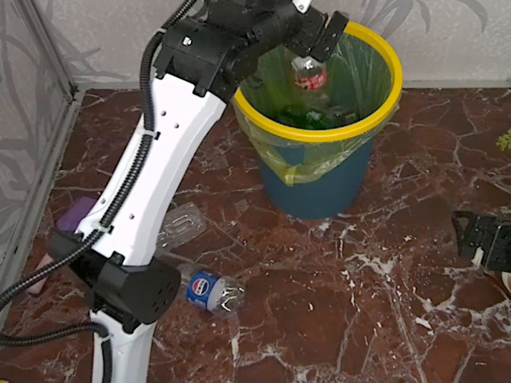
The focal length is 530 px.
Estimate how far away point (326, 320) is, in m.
0.890
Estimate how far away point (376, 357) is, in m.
0.850
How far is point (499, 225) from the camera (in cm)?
66.3
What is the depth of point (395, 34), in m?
1.187
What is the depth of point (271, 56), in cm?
93.2
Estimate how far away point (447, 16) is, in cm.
114.8
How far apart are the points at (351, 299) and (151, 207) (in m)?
0.523
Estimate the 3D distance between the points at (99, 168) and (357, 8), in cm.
63.9
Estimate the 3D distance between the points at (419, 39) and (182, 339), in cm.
79.5
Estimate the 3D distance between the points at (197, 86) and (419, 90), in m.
0.833
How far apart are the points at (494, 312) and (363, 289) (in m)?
0.224
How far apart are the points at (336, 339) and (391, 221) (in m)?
0.252
